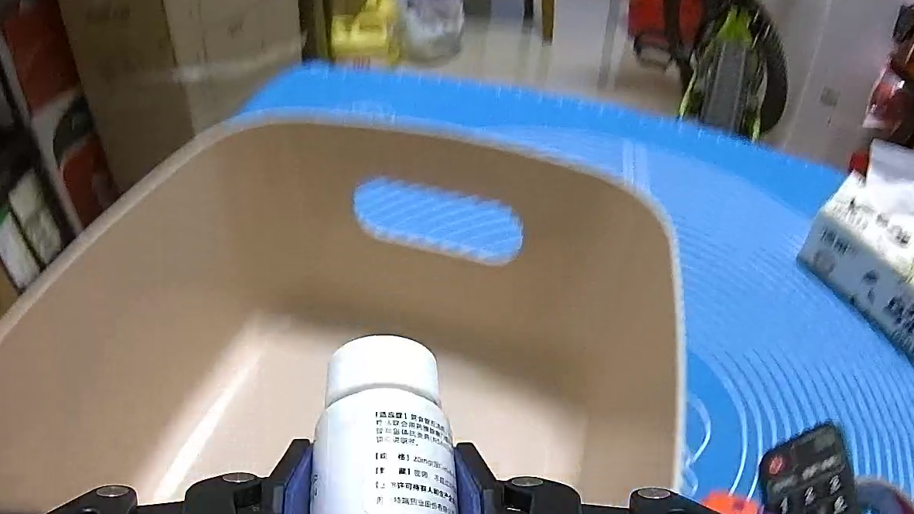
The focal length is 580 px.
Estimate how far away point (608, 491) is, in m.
0.201
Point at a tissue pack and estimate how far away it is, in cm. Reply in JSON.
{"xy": [871, 257], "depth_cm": 29.3}
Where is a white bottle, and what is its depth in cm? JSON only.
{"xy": [381, 477], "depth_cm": 11.9}
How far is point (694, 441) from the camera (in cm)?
26.6
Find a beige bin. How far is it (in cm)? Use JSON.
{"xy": [166, 355], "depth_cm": 25.5}
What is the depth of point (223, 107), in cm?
93.7
